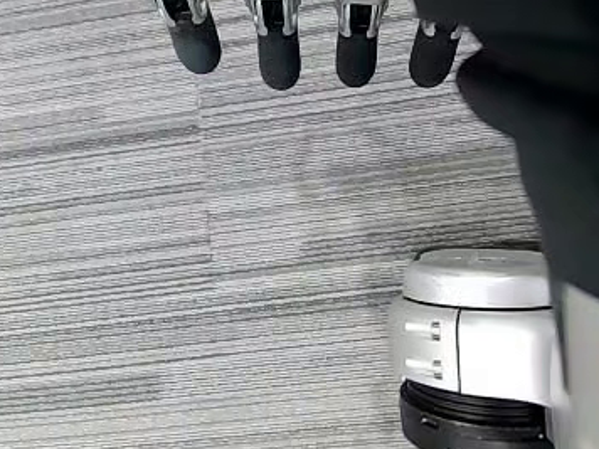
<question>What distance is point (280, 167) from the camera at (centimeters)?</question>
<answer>51.4 centimeters</answer>
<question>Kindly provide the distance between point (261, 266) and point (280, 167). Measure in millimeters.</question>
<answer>98 millimeters</answer>
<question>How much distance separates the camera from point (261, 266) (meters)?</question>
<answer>0.512 meters</answer>
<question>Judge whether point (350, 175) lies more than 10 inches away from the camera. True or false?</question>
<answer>True</answer>
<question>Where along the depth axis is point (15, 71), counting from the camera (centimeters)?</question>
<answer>54.8 centimeters</answer>
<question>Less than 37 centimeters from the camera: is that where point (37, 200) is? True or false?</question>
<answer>False</answer>
